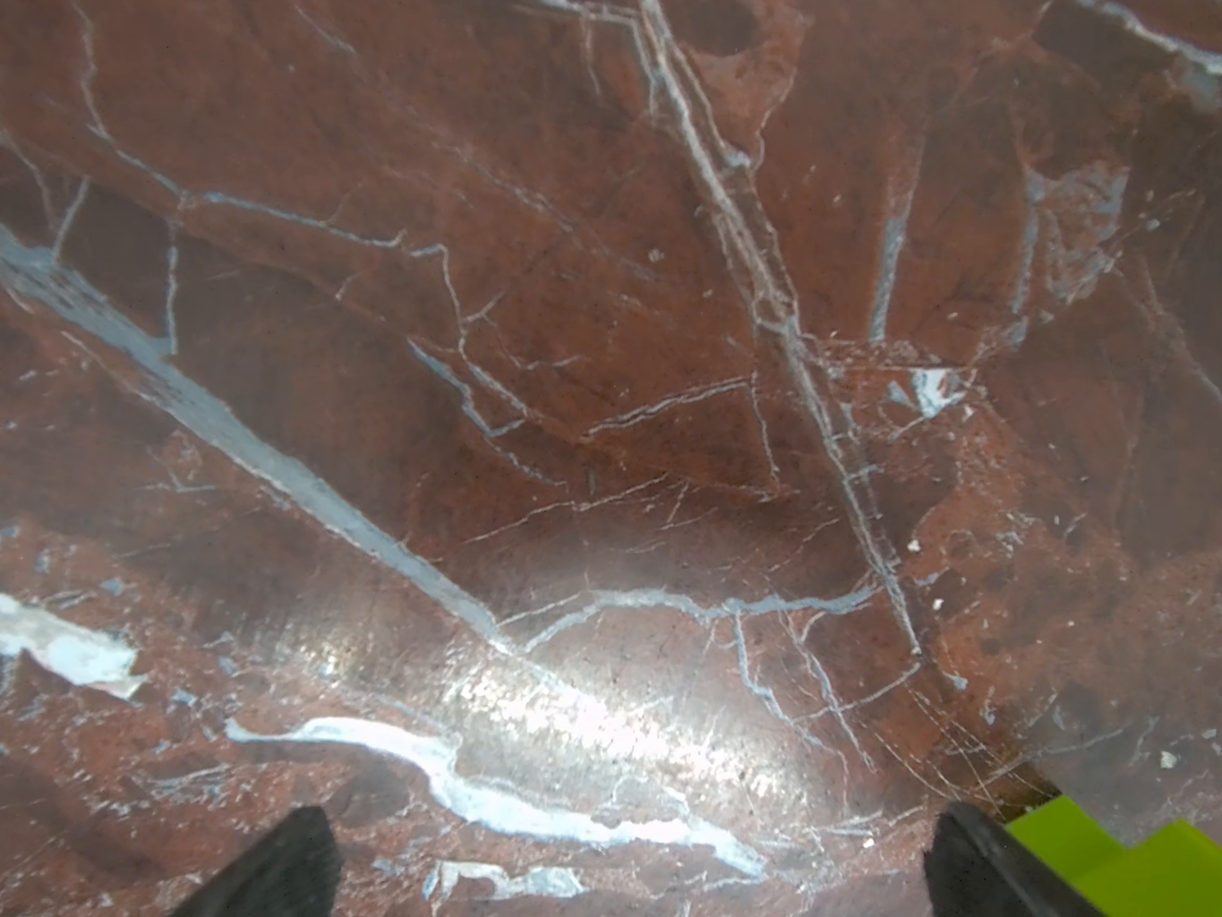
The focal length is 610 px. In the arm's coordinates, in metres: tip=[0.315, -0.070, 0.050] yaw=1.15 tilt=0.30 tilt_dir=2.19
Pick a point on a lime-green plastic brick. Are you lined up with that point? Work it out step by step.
Lime-green plastic brick: pixel (1175, 891)
Going straight down, the gripper lands at: (606, 698)
Offset right in the image ≈ 0.109 m
Offset up in the image ≈ -0.027 m
Image right, in the arm's axes = (cos(yaw), sin(yaw)) = (cos(1.15), sin(1.15)) = (0.408, 0.913)
Image up, in the arm's axes = (-sin(yaw), cos(yaw)) = (-0.913, 0.408)
Move = offset right × image right + offset up × image up = 0.109 × (0.408, 0.913) + (-0.027) × (-0.913, 0.408) = (0.069, 0.089) m
New position = tip + move = (0.315, -0.070) + (0.069, 0.089) = (0.384, 0.019) m
Distance to move = √(0.069² + 0.089²) = 0.113 m
Lined up (within 0.02 m)? 0.113 ≥ 0.02, so no
